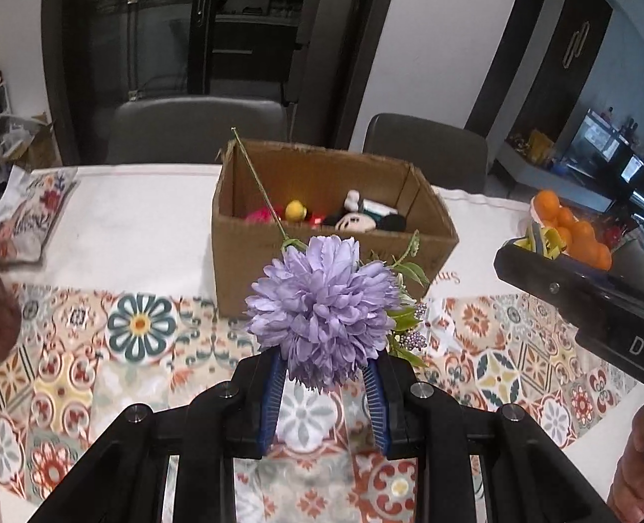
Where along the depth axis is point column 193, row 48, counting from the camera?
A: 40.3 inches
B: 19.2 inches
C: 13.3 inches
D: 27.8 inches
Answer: A
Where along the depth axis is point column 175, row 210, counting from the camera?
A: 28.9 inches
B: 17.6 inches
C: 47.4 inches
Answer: B
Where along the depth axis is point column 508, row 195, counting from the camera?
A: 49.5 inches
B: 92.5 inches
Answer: B
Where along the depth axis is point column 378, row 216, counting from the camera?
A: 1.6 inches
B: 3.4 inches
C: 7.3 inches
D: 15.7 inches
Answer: D
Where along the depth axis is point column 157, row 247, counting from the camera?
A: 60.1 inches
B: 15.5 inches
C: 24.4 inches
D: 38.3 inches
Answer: B
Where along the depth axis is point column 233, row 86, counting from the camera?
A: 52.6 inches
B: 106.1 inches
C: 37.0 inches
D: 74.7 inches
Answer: B
